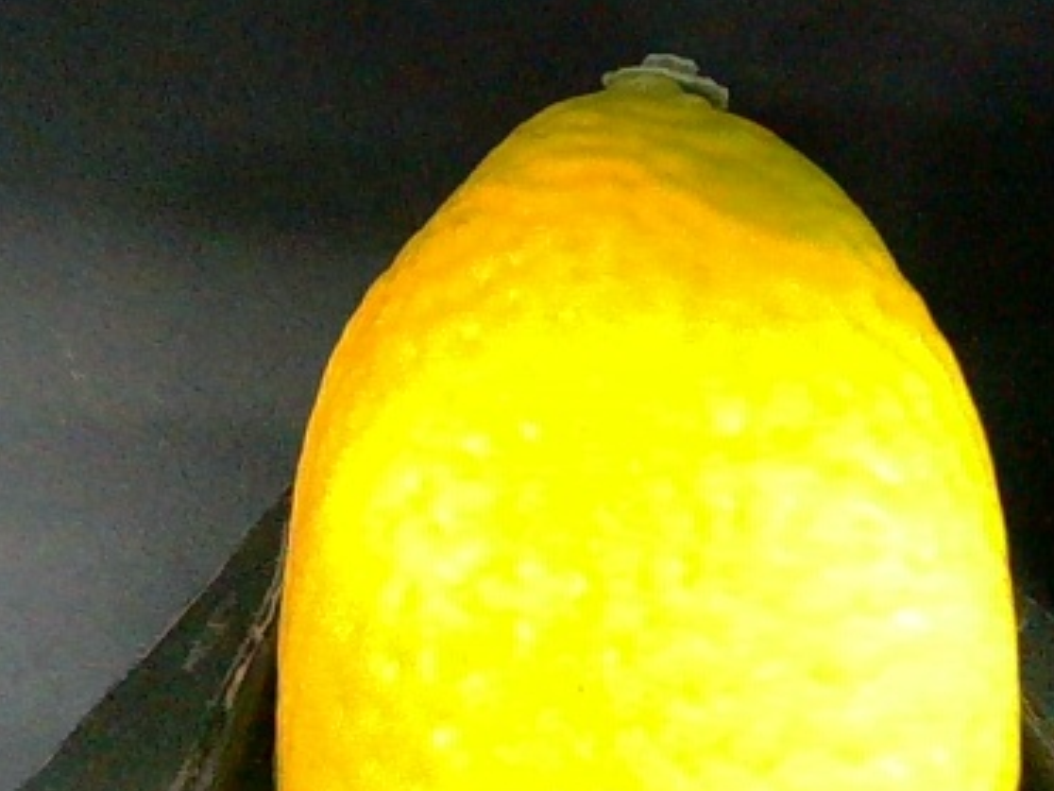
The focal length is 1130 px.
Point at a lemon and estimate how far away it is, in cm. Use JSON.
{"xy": [650, 650], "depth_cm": 6.0}
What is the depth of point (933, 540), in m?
0.064
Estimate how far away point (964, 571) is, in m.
0.065
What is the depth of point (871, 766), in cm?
6.1
